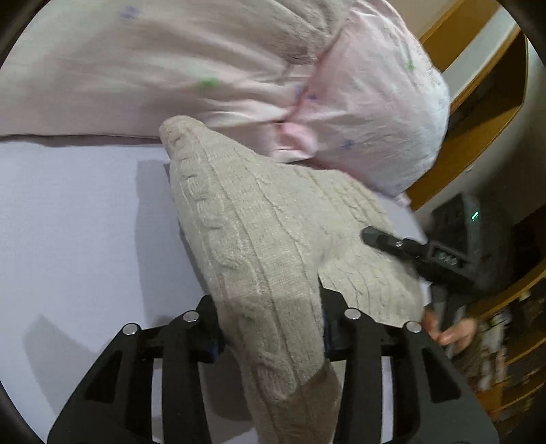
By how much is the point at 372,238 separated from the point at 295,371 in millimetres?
159

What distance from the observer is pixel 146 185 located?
155 mm

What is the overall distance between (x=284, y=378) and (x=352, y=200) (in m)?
0.198

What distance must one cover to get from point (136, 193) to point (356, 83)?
0.310m

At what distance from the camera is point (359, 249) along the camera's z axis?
0.185 m

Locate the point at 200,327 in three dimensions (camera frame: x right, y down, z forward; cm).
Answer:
(-2.9, 4.2, 7.6)

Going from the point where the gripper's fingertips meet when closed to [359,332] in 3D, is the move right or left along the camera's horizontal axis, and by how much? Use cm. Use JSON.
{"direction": "right", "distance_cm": 3.2}

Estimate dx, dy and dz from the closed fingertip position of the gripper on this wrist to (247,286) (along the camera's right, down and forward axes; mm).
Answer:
(-9, -11, -53)

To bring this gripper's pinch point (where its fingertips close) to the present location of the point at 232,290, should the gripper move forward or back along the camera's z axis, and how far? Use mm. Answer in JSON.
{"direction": "back", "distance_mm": 51}

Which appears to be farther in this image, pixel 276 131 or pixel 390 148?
pixel 390 148

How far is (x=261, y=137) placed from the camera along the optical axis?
0.800ft

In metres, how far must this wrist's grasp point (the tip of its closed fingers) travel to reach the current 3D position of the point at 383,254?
0.129

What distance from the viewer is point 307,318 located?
75 mm

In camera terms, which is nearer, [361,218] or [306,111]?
[361,218]

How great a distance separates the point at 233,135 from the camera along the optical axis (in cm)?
22.3

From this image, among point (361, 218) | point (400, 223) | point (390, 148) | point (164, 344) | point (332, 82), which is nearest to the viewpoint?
point (164, 344)

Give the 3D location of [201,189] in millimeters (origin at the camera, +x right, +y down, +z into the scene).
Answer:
(-34, -17, 99)

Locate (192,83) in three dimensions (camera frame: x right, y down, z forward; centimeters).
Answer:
(-7.3, -12.9, 15.3)

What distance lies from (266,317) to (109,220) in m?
0.133

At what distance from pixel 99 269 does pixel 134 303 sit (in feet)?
0.110

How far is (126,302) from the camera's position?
10.3cm

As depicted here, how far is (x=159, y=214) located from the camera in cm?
15.0

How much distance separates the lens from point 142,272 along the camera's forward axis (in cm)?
12.0

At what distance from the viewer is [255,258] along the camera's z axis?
0.080m

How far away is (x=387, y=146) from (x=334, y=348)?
37.0 cm

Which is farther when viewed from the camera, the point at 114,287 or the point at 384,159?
the point at 384,159

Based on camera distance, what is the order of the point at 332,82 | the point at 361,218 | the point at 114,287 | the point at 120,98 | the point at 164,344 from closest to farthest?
1. the point at 164,344
2. the point at 114,287
3. the point at 120,98
4. the point at 361,218
5. the point at 332,82
